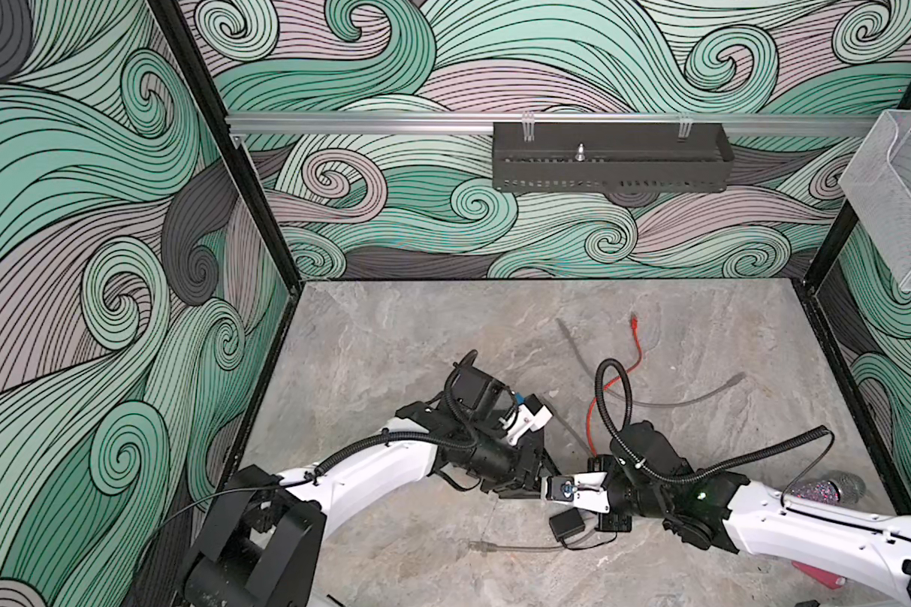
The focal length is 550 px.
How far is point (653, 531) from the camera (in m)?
0.88
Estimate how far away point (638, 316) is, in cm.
118.4
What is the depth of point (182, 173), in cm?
89.7
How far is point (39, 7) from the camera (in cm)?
63.2
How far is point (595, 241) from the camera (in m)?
1.23
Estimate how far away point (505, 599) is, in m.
0.81
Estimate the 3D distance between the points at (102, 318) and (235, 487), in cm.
44.1
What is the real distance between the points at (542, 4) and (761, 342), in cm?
76.9
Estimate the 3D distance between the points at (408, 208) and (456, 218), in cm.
10.3
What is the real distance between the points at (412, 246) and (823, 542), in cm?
100.2
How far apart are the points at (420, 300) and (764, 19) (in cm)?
82.9
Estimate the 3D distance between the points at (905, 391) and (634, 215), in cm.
60.9
